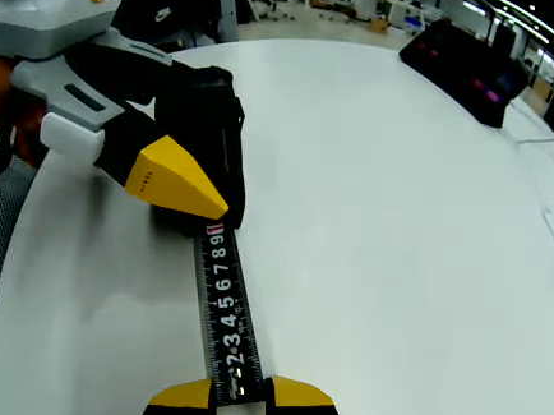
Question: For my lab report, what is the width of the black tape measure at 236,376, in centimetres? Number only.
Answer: 2.2

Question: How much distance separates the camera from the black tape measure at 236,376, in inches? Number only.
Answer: 4.2

